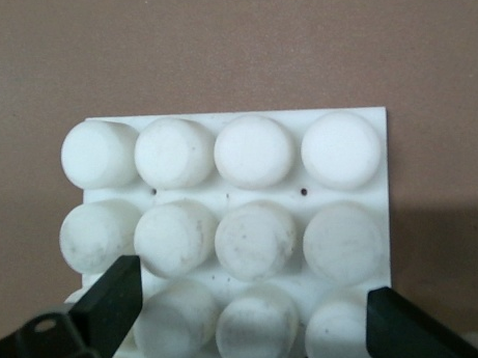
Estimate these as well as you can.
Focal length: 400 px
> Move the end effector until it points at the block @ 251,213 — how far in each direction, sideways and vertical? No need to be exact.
left by 0.00 metres / up by 0.03 metres
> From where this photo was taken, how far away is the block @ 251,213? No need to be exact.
0.14 metres
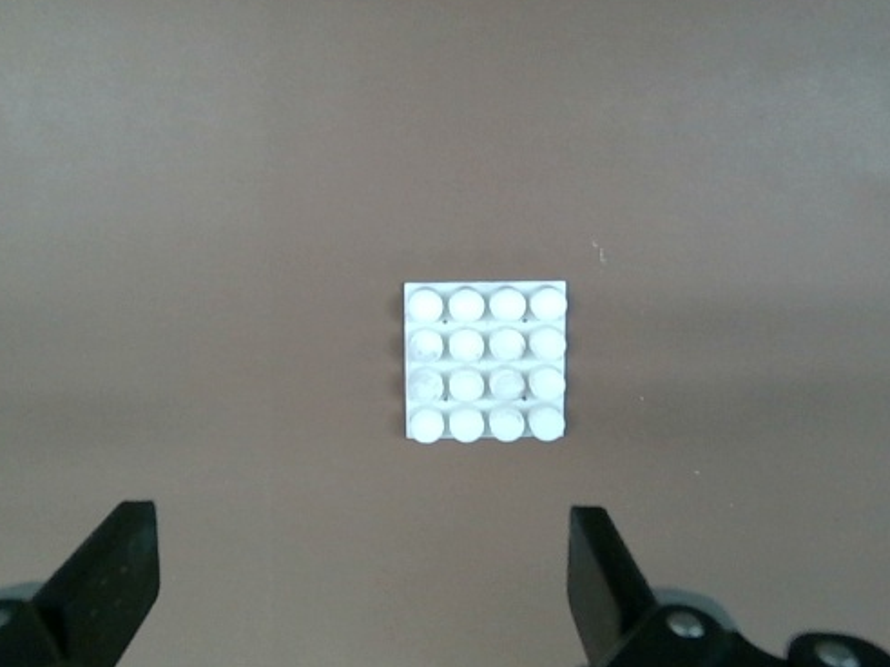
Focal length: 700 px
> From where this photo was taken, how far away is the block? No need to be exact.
0.56 metres
